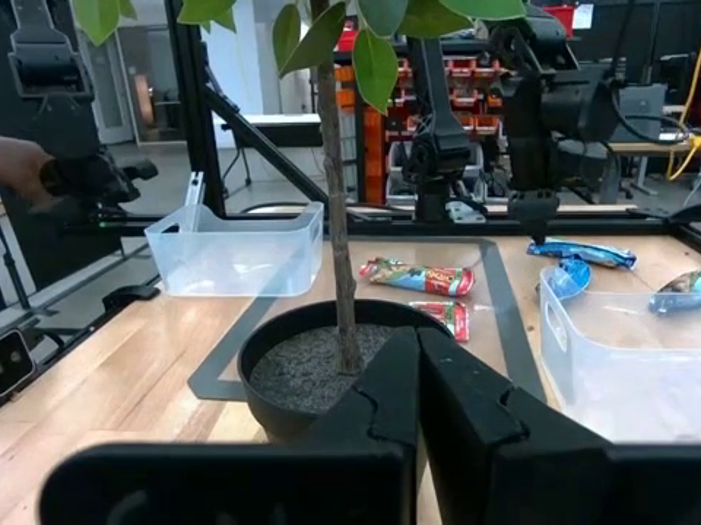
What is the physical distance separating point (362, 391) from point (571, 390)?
0.315 metres

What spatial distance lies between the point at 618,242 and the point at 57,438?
715 millimetres

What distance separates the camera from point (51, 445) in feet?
1.130

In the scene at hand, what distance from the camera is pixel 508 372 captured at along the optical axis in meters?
0.396

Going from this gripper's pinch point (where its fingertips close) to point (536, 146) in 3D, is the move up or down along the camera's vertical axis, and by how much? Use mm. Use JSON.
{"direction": "up", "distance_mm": 155}

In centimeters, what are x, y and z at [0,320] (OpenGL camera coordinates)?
(-181.7, -30.0, -251.6)

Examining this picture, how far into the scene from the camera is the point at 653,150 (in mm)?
2078

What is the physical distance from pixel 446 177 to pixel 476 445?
0.701 metres

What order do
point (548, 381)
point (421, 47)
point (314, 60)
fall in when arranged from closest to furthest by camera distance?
point (314, 60), point (548, 381), point (421, 47)

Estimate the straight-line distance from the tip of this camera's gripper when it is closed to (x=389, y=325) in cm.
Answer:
19.5

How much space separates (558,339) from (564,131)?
0.891 feet

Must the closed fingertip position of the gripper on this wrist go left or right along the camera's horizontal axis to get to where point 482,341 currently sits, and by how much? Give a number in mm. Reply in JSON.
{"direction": "right", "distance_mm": 111}

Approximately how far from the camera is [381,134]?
2666 mm

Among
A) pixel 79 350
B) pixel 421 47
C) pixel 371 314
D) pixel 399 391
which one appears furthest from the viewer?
pixel 421 47

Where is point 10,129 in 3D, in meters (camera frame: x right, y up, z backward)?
(-1.822, 0.718, -2.601)

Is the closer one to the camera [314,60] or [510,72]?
[314,60]

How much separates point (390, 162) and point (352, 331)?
252.5 centimetres

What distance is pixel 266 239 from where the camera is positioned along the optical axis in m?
0.552

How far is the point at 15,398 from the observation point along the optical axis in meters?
0.403

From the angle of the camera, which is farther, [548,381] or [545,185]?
[545,185]

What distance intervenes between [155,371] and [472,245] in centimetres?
46.1

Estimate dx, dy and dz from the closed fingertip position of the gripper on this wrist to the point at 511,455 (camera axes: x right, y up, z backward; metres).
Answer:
(0.003, -0.003, 0.055)

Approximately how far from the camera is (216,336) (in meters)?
0.487

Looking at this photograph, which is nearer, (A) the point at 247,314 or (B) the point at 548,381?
(B) the point at 548,381

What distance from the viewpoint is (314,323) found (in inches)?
12.50

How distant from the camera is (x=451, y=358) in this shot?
3.37 inches

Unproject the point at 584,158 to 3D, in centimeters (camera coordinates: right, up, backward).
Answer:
(26.7, 11.9, -52.4)
